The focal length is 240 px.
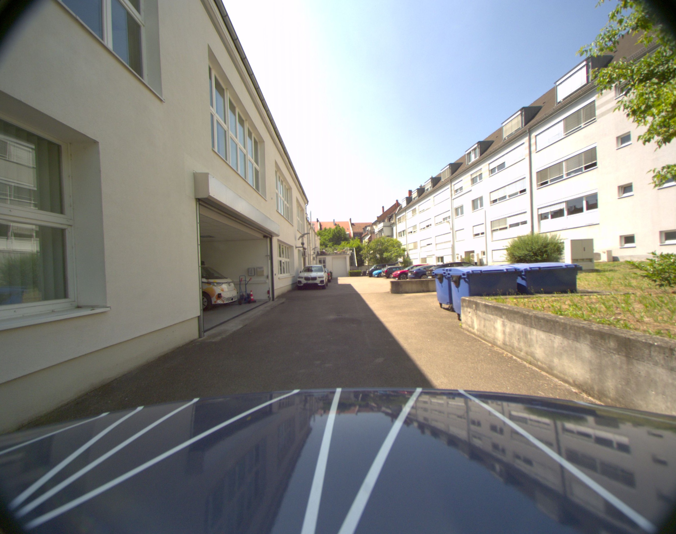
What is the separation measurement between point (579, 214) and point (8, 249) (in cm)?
2570

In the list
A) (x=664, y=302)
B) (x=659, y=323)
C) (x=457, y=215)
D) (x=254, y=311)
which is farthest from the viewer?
(x=457, y=215)

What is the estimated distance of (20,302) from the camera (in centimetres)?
291

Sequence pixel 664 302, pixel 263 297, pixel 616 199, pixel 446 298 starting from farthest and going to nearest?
pixel 616 199
pixel 263 297
pixel 446 298
pixel 664 302

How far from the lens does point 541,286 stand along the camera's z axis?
513 cm

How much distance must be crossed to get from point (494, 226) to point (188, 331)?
1115 inches

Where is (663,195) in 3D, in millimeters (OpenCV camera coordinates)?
(5004, -1142, 3662)

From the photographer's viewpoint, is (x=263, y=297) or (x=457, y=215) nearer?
(x=263, y=297)

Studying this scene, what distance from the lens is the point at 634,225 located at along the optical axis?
14.0 meters

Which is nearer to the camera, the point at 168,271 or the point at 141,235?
the point at 141,235

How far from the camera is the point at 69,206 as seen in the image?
3.19 meters

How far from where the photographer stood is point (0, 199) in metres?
2.78

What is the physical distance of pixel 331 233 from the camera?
238ft

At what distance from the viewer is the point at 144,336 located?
3.92m

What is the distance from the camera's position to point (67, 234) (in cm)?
317

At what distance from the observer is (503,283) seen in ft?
16.8

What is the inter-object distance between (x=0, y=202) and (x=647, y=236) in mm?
24028

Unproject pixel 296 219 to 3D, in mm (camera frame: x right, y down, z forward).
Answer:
(-3396, -4031, 19003)

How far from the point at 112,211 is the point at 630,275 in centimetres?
920

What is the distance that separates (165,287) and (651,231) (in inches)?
896

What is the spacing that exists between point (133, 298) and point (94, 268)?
73 cm

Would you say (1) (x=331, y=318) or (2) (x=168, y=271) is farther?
(1) (x=331, y=318)

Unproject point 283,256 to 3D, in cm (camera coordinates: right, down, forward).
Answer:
(-367, -84, 1570)
